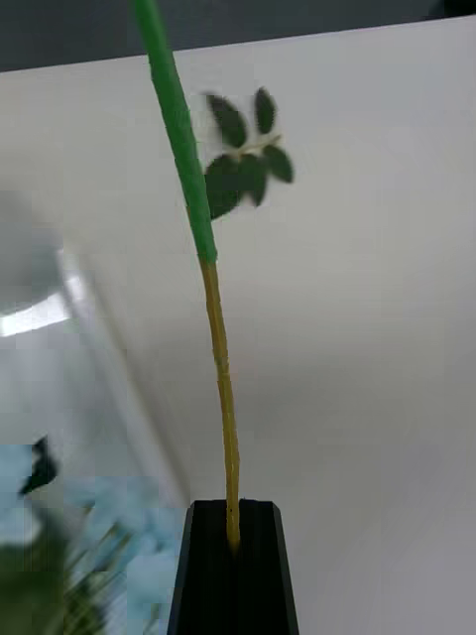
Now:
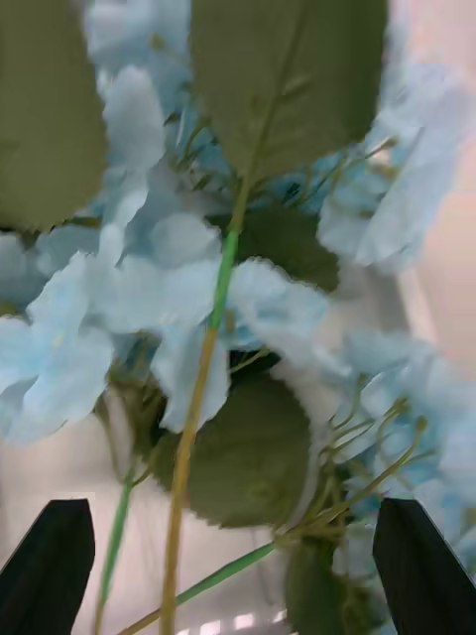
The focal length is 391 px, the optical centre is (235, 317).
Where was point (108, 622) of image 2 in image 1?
out of view
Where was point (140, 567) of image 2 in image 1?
out of view
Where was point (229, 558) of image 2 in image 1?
out of view
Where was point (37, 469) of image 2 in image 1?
out of view
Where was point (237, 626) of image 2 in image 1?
out of view
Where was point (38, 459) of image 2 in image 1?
out of view
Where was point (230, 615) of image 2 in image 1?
out of view
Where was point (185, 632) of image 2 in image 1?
out of view
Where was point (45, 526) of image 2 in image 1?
on the gripper
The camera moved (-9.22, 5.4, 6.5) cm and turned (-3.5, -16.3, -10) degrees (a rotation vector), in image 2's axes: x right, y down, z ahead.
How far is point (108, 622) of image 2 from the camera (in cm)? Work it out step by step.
Same point in image 1: out of view, so can't triangulate
Estimated depth ≈ 21.1 cm
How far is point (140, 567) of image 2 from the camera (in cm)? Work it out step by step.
Same point in image 1: out of view, so can't triangulate
Estimated depth ≈ 21.7 cm
